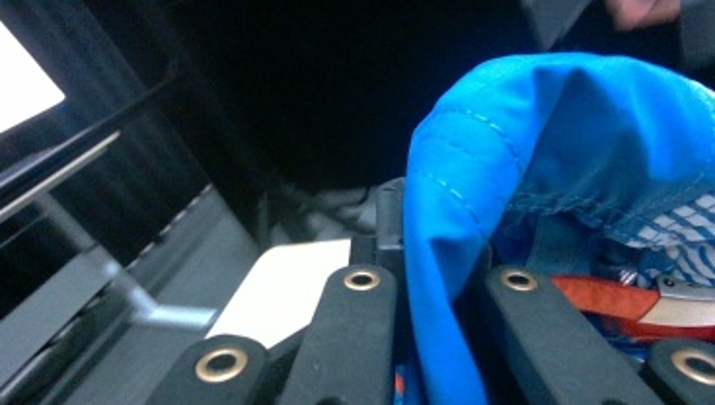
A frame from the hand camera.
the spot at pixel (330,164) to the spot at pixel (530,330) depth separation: 1.60 m.
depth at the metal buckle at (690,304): 0.12 m.
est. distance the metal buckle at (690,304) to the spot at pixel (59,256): 2.02 m.
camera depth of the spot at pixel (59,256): 1.69 m.
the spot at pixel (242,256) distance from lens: 1.87 m.
